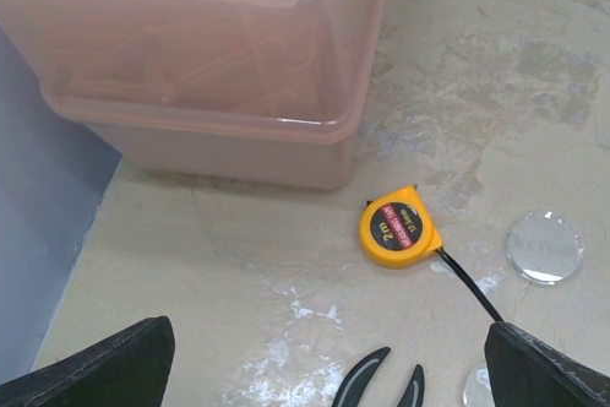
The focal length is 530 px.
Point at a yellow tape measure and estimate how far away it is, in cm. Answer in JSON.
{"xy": [399, 237], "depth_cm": 40.7}
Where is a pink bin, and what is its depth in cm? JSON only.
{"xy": [197, 47], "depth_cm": 28.7}
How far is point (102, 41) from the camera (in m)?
0.30
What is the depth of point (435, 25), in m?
0.50
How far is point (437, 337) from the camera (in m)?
0.40
